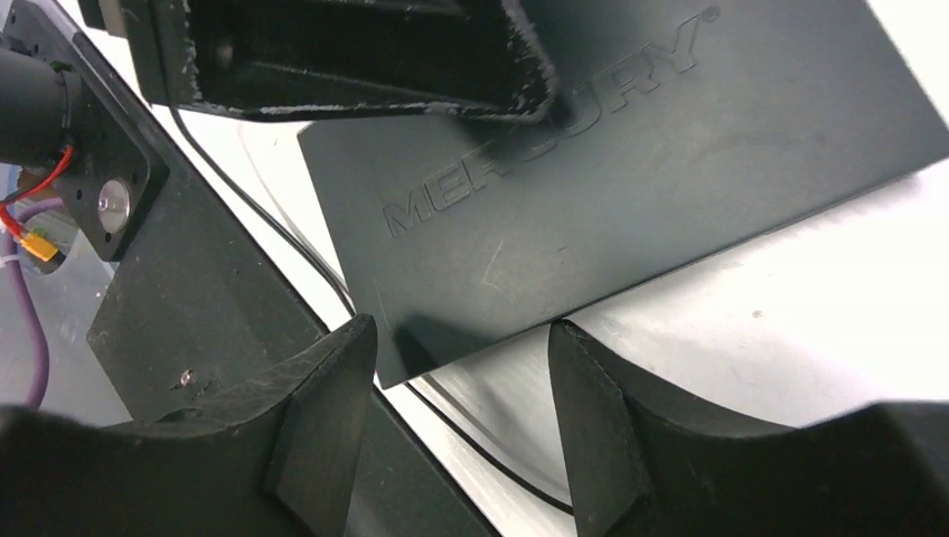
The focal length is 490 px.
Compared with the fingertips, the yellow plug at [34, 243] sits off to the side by 26.5 centimeters left.
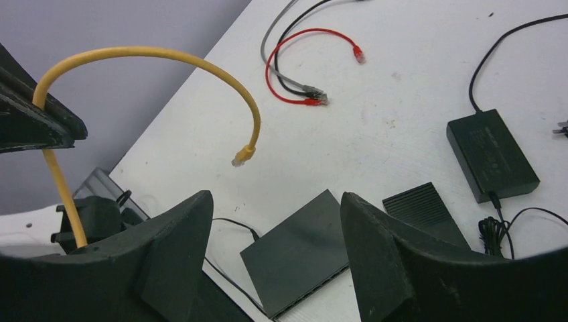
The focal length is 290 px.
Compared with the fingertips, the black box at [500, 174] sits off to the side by 25.2 centimeters right.
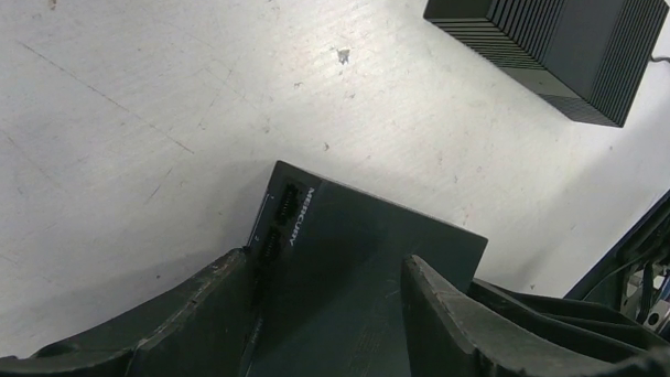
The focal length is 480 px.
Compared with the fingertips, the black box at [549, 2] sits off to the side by 8.3 centimeters right.
